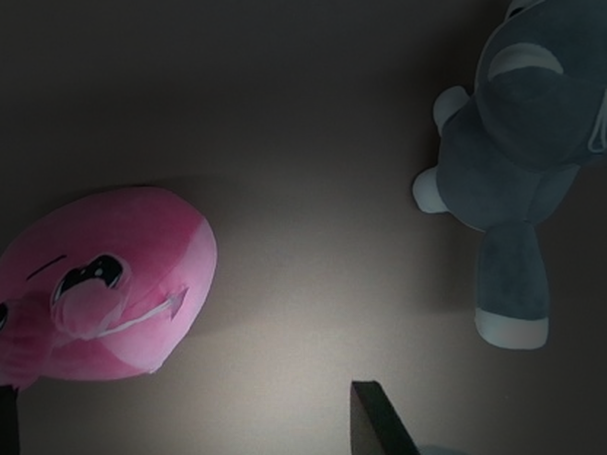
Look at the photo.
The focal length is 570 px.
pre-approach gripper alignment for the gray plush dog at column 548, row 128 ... 0.219 m to the right; 0.074 m up
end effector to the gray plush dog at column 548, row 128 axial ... 0.199 m
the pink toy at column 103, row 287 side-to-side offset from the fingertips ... 0.057 m to the left
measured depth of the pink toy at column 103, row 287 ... 0.330 m
